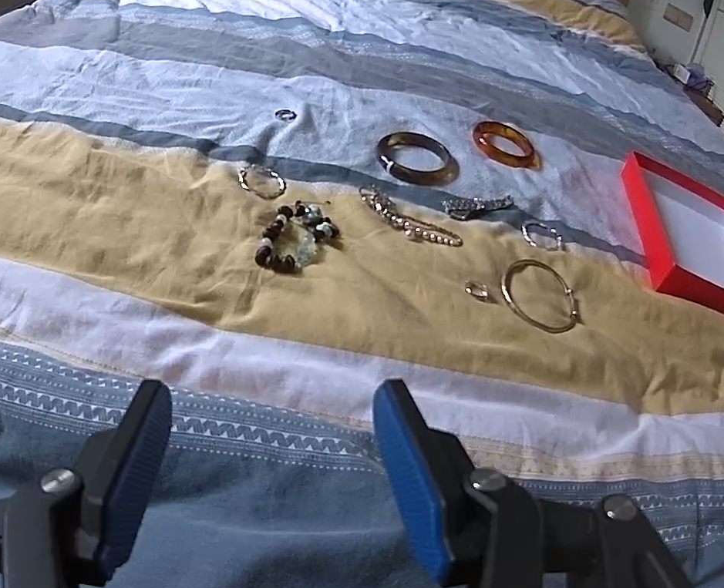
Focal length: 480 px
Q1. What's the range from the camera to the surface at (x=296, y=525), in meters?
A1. Around 0.195 m

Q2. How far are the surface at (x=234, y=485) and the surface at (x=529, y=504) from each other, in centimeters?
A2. Around 16.0 cm

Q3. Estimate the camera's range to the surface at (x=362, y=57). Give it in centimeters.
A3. Around 61.9 cm

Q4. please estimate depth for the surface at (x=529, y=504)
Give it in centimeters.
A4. Around 7.6 cm

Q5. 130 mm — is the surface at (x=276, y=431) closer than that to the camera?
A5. No

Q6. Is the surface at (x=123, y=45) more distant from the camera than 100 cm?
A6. No

